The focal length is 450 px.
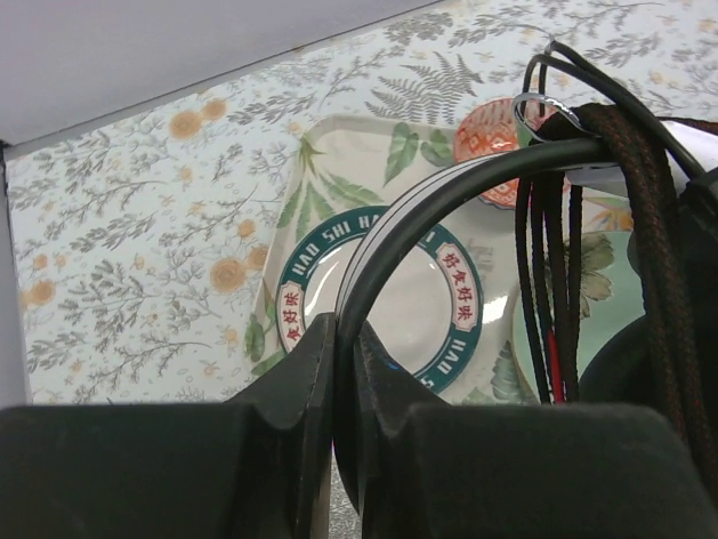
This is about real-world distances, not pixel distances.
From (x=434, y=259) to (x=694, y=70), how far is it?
0.363m

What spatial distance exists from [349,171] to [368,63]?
0.483 feet

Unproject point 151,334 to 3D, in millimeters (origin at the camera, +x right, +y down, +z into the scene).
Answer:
(-225, 70, 477)

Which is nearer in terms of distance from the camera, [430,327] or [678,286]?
[678,286]

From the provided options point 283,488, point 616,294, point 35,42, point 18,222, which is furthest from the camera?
point 18,222

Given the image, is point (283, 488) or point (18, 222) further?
point (18, 222)

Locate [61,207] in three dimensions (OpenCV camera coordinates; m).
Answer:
(-0.361, -0.075, 0.529)

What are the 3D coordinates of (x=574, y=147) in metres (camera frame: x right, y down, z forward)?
(0.062, -0.035, 0.130)

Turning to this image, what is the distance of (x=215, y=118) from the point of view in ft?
1.770

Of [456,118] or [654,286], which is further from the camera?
[456,118]

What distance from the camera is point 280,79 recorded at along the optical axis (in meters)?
0.545

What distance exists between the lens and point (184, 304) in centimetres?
48.2

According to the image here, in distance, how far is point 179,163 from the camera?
0.528 m

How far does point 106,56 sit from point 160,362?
0.355m

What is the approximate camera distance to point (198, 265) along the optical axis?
49.2 cm

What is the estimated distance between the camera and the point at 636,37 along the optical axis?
514 millimetres

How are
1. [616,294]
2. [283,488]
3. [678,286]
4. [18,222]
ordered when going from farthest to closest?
1. [18,222]
2. [616,294]
3. [678,286]
4. [283,488]

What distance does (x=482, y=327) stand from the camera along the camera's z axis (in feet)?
1.438

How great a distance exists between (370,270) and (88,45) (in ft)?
1.746

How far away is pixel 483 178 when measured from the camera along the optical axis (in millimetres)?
125

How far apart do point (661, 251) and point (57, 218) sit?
1.980 feet

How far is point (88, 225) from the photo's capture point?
518 mm

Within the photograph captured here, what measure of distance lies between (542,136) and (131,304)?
0.469 meters
